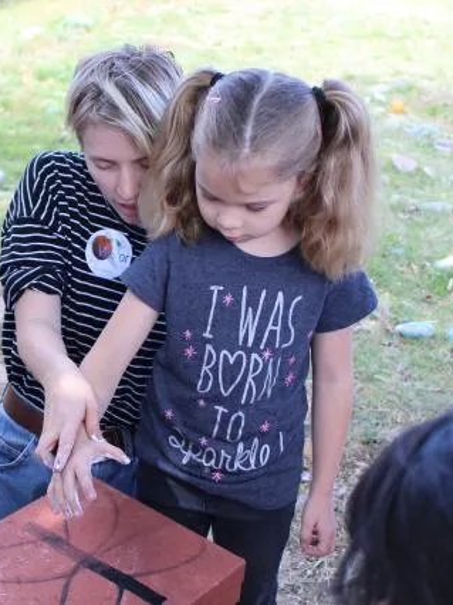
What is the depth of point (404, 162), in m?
5.77
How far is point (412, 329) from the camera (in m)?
4.03
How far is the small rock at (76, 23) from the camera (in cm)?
864.8
